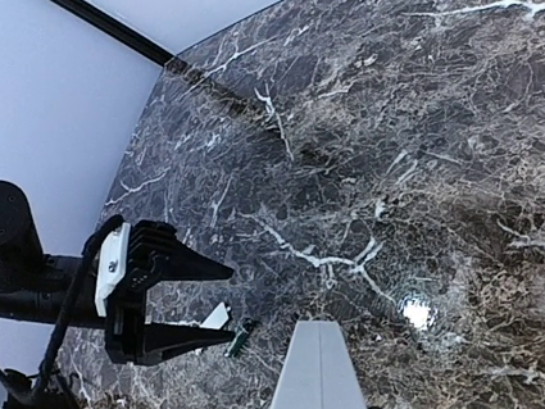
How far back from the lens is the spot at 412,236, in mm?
roughly 300 millimeters
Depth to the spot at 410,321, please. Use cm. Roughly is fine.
roughly 27 centimeters
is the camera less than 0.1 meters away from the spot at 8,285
no
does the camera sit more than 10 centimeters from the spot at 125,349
yes
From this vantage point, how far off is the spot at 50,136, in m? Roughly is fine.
roughly 0.85 meters
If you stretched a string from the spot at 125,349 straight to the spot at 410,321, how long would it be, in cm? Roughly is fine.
roughly 20 centimeters
